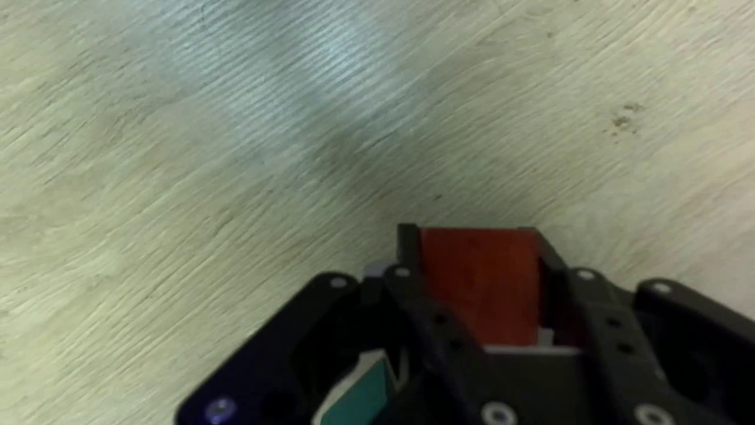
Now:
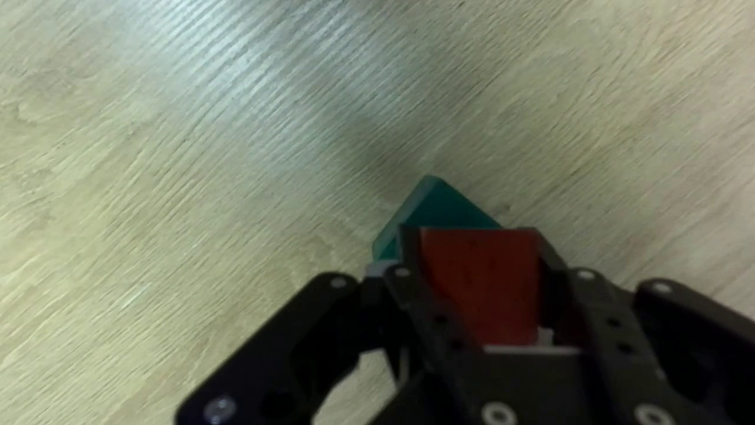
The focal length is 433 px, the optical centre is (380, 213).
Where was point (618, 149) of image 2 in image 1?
hidden
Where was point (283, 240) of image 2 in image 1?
hidden
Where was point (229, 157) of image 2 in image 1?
[193, 317]
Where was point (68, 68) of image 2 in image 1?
[43, 215]
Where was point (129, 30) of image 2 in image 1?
[109, 186]
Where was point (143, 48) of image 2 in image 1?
[121, 204]
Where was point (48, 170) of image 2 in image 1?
[10, 310]
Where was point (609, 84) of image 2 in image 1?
hidden
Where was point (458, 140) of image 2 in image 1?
hidden
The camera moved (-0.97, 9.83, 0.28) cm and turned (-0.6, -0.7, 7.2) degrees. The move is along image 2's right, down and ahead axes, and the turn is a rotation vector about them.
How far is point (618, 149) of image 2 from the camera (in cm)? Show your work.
Same point in image 1: hidden, so can't triangulate
Estimated depth ~ 24.7 cm
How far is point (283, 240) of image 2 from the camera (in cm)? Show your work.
Same point in image 1: hidden, so can't triangulate
Estimated depth ~ 24.4 cm
